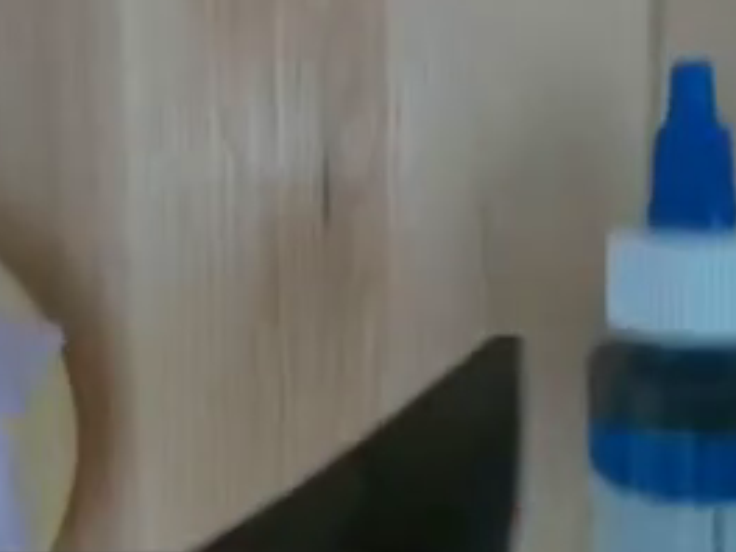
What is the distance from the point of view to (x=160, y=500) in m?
0.174

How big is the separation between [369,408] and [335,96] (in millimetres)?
54

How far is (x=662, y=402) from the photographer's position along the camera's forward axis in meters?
0.117

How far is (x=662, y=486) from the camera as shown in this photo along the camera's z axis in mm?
118

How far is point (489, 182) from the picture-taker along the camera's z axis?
0.502 ft

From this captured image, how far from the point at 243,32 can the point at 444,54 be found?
33 millimetres

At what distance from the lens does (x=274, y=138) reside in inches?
6.22

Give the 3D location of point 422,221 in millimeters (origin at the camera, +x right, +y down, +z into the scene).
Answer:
(10, -9, 156)

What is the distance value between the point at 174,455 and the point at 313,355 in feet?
0.101

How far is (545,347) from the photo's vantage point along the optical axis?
0.513ft

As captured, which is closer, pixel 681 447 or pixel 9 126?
pixel 681 447

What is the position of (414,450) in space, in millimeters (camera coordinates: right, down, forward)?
(4, 14, 76)

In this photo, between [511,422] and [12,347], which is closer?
[511,422]

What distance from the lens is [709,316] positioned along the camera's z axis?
0.115 meters

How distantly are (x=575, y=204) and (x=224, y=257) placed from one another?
6.1 centimetres

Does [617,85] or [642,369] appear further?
[617,85]

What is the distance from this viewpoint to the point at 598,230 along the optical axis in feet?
0.495

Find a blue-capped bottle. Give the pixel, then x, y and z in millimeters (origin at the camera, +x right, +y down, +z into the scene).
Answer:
[687, 436], at (42, 22, 116)
